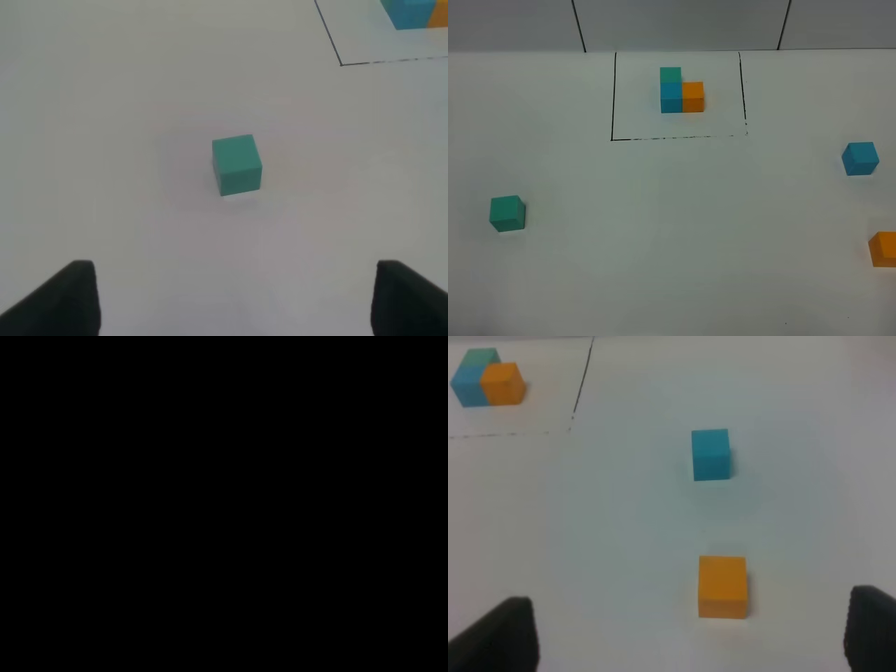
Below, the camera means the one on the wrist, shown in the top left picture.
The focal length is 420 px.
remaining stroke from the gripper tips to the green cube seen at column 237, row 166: 25.0 centimetres
